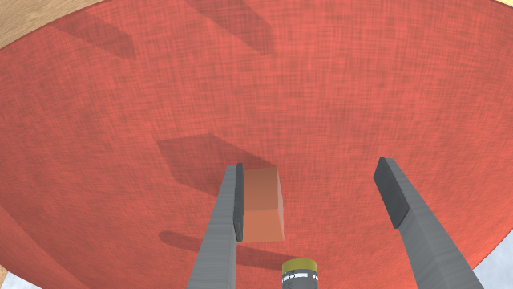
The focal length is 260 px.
Is the block positioned to the left or right of the gripper in this frame? Tell me briefly.
My answer: left.
Is the surface at column 491, row 93 positioned to the left or right of the gripper in this frame? Tell me briefly.
My answer: right.
Is the surface at column 249, row 208 positioned to the left or right of the gripper in this frame? Tell me briefly.
My answer: left.
Is the surface at column 111, row 229 positioned to the left or right of the gripper in this frame? Tell me briefly.
My answer: left.
How far forward must the end effector still travel before its fingertips draw even with the block? Tell me briefly.
Around 1.8 cm to go.
Is the surface at column 111, row 229 still farther away than 3.1 cm along the line the tool tip is pointing?
yes
How far from the camera would you say the surface at column 249, row 208 is? Tell me briefly.
Estimated at 16.8 cm.
How far from the camera would you say the surface at column 491, row 93 is? Tell me briefly.
14.2 cm from the camera.
